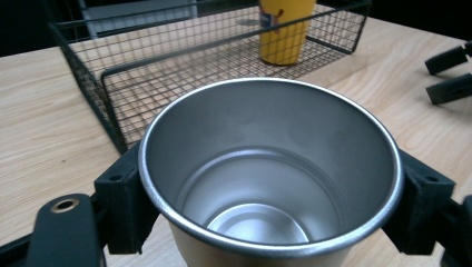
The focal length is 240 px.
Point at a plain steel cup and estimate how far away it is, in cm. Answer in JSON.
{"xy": [271, 170], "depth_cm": 11.8}
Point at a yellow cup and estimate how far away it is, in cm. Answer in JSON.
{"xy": [281, 42], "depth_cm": 32.1}
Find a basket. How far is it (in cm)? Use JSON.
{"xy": [163, 45], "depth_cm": 40.0}
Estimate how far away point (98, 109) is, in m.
0.250
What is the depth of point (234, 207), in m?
0.125
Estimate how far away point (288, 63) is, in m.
0.352
